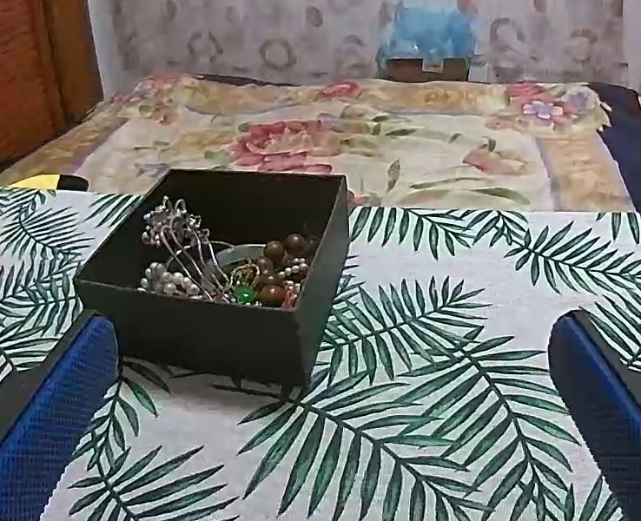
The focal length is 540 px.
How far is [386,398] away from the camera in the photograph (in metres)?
0.27

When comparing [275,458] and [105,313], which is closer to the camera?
[275,458]

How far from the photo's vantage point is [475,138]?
3.755ft

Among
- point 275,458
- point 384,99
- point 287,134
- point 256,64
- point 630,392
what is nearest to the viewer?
point 630,392

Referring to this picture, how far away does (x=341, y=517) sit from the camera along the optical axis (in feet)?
0.71

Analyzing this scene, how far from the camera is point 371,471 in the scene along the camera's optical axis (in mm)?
235

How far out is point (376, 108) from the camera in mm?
1312

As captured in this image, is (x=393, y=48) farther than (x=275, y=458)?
Yes

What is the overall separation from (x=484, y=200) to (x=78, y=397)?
3.022 ft

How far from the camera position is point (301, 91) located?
145.4 cm

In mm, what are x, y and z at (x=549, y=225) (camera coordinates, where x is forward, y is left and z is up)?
(369, -168, 22)

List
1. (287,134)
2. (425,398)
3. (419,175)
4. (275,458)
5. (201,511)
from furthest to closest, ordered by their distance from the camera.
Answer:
(287,134) > (419,175) > (425,398) > (275,458) > (201,511)

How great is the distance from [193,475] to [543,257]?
0.842 feet

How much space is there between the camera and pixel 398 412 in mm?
260

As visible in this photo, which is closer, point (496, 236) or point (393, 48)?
point (496, 236)

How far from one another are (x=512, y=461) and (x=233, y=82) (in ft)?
4.86

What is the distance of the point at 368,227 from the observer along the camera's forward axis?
0.39 meters

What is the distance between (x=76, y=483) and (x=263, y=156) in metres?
0.99

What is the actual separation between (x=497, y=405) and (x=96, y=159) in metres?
1.07

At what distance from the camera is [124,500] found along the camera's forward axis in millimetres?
225

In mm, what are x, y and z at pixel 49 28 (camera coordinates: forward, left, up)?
(1240, 759, 610)

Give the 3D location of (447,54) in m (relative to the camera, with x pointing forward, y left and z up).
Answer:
(1.870, -0.483, 0.767)

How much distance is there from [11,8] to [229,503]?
4.423 feet
